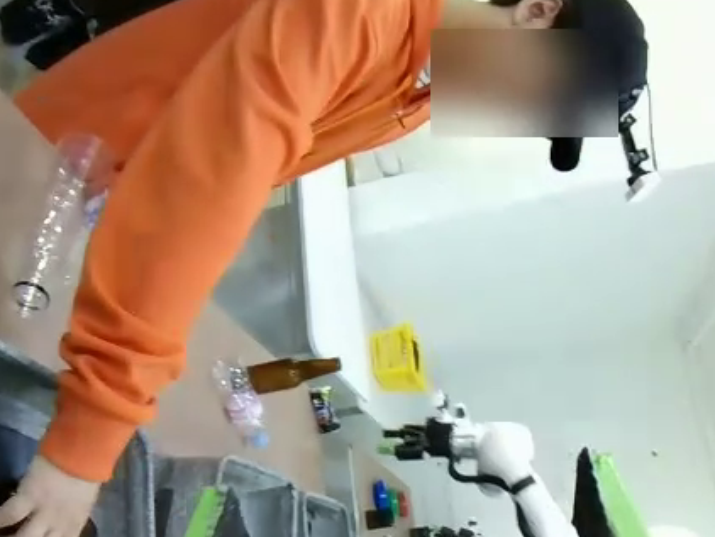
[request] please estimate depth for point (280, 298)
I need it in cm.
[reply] It's about 272.6 centimeters away.
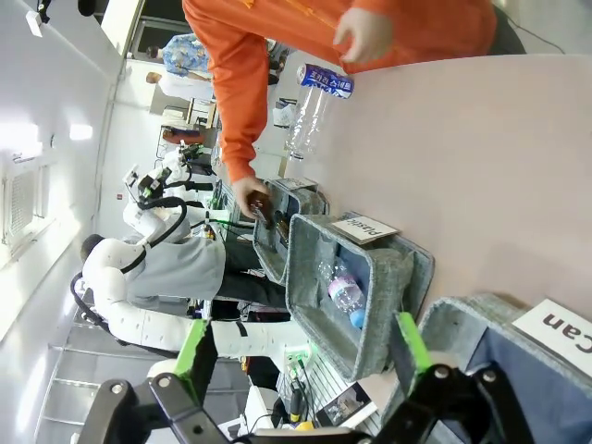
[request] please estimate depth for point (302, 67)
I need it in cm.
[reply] It's about 68.9 centimeters away.
